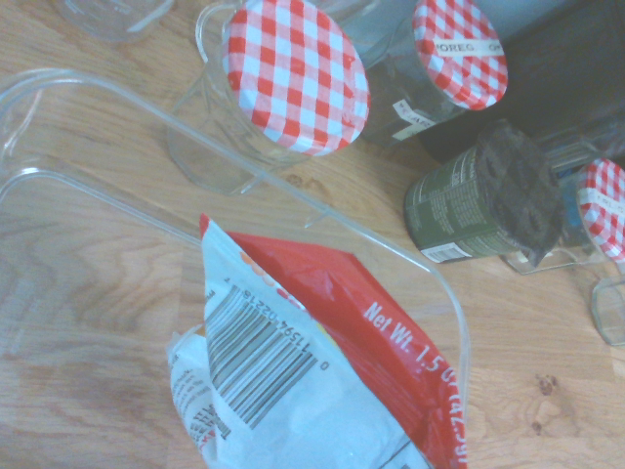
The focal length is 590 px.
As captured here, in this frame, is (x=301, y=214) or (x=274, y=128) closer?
(x=274, y=128)

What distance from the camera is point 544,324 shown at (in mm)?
528

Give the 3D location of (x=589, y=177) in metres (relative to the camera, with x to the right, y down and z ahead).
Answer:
(0.205, -0.038, 0.445)

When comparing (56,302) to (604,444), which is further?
(604,444)

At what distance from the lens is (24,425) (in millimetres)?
269

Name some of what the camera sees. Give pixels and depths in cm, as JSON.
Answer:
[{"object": "red-checked lid", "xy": [290, 80], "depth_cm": 28.6}]

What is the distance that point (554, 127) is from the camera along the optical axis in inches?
16.58

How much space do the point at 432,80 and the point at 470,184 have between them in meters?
0.073

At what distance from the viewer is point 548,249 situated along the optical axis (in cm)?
40.9

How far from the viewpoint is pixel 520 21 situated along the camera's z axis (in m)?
0.410

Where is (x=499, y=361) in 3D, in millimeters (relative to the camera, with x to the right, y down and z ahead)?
(149, 106, 477)

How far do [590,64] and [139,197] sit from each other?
0.285 m

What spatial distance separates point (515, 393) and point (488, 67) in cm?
25.6

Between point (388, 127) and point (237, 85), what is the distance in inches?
7.28

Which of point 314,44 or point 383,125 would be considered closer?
point 314,44

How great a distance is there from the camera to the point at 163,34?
0.370 meters

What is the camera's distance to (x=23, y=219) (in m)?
0.293

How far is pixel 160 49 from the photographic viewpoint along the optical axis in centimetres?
36.5
